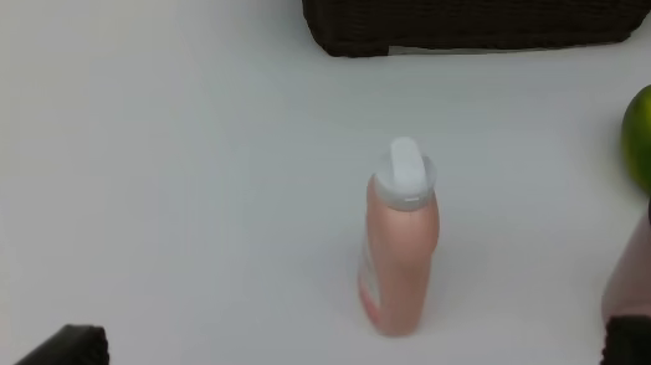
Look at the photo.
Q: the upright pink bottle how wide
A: 35 mm.
